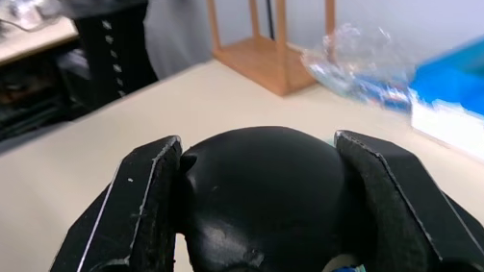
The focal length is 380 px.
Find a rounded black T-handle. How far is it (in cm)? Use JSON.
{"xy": [271, 211], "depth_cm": 7.3}
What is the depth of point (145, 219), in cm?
6.5
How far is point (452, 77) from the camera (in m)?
0.520
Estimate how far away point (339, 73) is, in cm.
71.1
